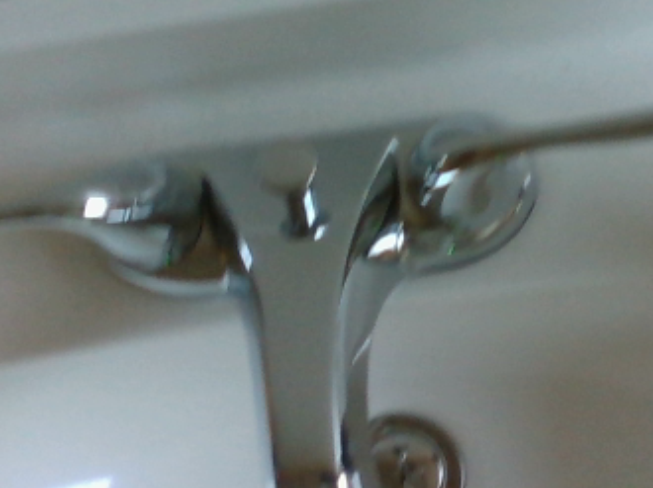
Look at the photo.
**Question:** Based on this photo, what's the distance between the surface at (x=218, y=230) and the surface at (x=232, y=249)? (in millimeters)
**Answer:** 15 mm

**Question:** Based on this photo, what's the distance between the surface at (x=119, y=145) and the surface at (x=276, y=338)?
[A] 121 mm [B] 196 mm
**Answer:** A

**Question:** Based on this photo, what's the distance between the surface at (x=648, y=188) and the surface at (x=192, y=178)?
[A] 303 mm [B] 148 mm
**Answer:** B

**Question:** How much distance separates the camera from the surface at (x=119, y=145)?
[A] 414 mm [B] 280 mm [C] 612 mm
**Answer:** A

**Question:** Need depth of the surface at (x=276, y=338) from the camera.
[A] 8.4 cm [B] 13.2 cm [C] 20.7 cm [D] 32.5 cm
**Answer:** D

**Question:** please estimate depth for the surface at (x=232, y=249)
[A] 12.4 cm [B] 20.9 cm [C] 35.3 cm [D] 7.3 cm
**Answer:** C

